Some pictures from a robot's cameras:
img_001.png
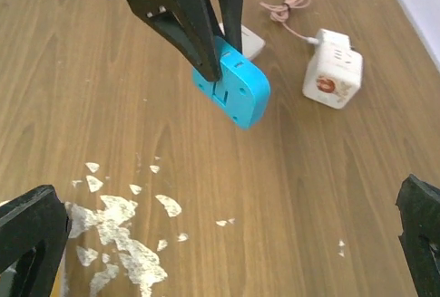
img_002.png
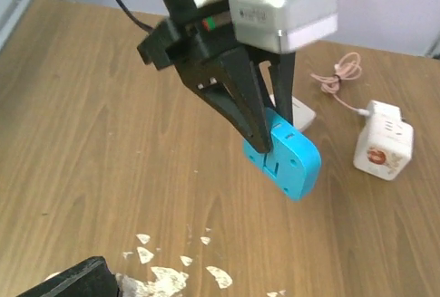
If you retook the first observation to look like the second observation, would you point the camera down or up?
up
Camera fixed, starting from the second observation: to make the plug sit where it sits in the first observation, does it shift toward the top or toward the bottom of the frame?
toward the top
